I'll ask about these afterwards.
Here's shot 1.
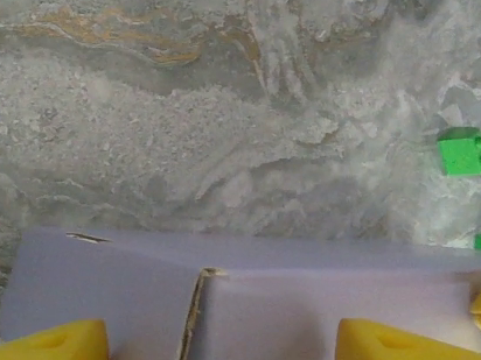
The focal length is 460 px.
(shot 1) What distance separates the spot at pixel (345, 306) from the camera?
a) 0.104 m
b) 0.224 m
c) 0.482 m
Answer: a) 0.104 m
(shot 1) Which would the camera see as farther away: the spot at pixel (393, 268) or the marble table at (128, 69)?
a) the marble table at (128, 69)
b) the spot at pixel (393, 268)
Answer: a) the marble table at (128, 69)
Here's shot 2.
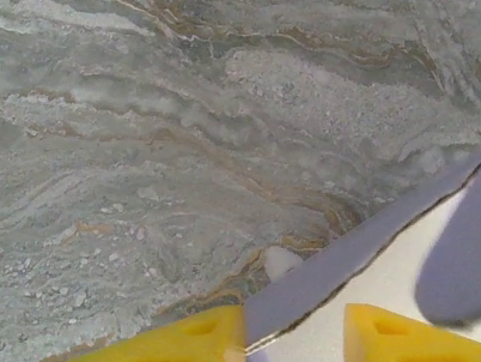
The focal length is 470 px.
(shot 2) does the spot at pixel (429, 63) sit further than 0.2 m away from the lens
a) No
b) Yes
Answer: b) Yes
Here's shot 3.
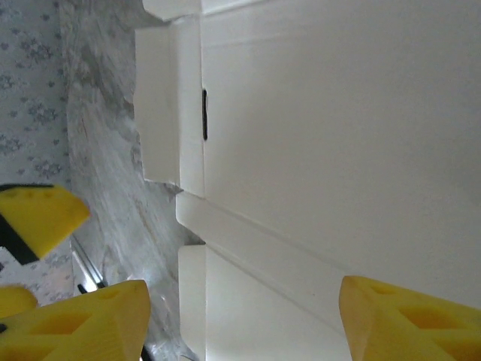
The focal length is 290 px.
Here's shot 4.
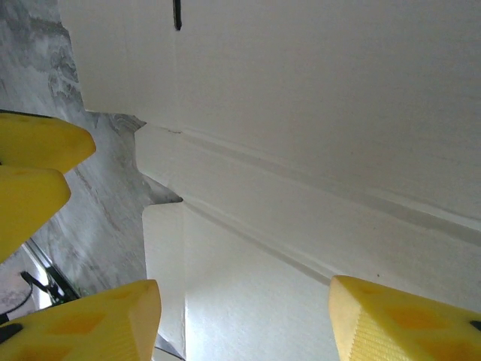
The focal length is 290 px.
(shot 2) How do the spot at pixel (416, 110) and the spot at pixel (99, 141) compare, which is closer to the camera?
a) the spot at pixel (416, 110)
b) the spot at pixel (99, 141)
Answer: b) the spot at pixel (99, 141)
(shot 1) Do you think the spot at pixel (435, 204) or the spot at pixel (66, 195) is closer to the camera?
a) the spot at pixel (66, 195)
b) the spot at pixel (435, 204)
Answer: a) the spot at pixel (66, 195)
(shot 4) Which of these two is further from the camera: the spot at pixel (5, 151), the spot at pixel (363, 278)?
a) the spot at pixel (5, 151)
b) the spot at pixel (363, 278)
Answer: a) the spot at pixel (5, 151)
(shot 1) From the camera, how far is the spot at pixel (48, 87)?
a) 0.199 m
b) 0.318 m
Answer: a) 0.199 m
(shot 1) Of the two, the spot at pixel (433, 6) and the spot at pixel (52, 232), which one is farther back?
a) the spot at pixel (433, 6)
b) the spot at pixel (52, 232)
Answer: a) the spot at pixel (433, 6)
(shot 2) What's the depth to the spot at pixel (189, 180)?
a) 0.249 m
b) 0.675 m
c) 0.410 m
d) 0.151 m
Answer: a) 0.249 m
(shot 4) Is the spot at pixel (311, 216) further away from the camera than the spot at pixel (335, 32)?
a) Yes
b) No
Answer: a) Yes
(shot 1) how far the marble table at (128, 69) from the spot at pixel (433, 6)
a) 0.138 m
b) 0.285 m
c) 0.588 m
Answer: b) 0.285 m
